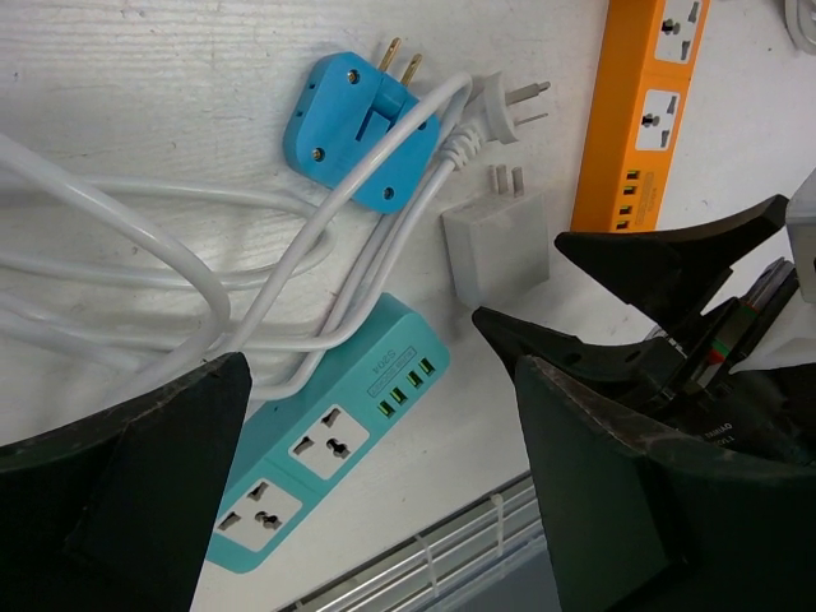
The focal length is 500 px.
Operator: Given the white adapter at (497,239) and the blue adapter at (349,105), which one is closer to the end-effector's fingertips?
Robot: blue adapter
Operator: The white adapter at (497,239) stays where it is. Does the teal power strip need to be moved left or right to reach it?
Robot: right
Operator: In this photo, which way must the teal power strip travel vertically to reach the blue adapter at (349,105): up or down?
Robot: up
